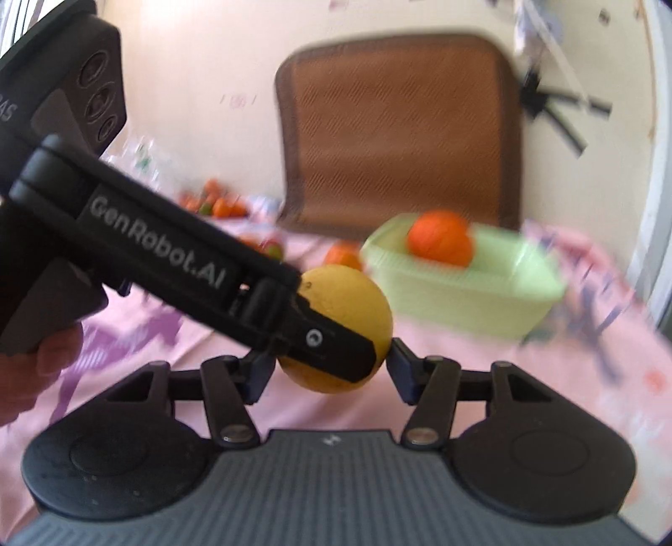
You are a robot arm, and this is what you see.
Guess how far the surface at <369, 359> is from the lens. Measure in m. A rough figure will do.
0.11 m.
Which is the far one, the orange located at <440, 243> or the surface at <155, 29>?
The surface at <155, 29>.
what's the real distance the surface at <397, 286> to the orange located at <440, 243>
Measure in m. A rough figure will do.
0.10 m.
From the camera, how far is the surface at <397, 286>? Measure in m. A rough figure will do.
0.23 m.
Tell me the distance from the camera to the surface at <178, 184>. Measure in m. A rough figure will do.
0.56 m.
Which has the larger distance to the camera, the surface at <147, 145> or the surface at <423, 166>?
The surface at <147, 145>.
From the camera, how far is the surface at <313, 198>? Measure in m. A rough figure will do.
0.51 m.
